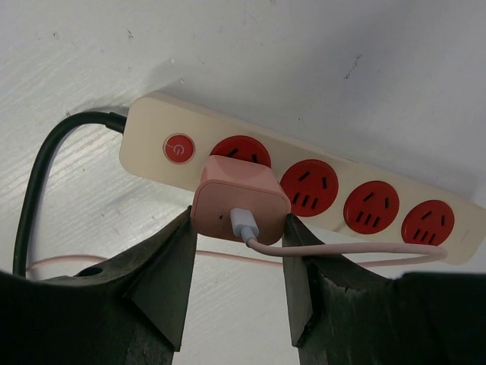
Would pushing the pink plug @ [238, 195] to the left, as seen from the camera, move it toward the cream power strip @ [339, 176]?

No.

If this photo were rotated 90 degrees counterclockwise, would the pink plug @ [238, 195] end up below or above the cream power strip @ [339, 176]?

Below.

